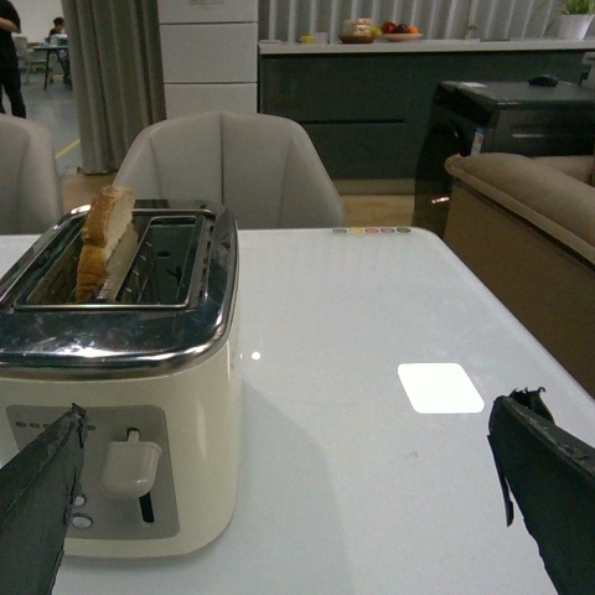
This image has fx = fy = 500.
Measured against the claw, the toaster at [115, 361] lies left.
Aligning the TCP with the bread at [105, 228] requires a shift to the left.
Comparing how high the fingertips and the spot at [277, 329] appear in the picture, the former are lower.
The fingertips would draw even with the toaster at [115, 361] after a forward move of 0.118 m.
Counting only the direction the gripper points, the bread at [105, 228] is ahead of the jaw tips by 0.224 m.
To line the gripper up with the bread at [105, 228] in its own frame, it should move 0.087 m left and 0.048 m down.
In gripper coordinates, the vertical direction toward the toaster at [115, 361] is down.
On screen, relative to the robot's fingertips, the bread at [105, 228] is higher.
